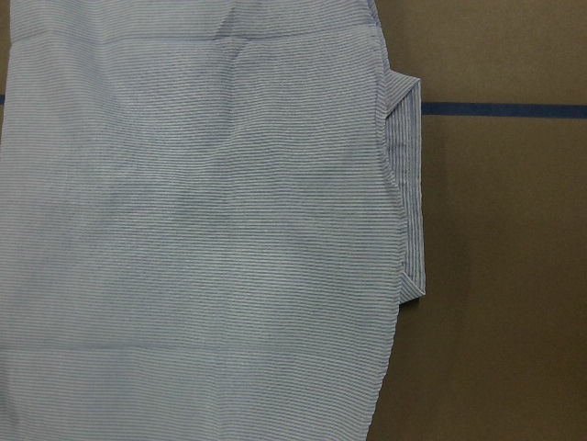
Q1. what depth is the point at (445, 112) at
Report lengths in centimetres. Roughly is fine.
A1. Approx. 33 cm.

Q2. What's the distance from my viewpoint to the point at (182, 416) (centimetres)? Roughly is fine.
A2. Approx. 33 cm.

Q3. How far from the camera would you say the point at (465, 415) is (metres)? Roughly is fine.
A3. Approx. 0.30 m.

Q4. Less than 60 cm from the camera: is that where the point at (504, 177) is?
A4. Yep.

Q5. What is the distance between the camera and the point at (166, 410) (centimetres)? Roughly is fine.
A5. Approx. 34 cm.

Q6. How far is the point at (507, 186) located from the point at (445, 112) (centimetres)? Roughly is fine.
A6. Approx. 7 cm.

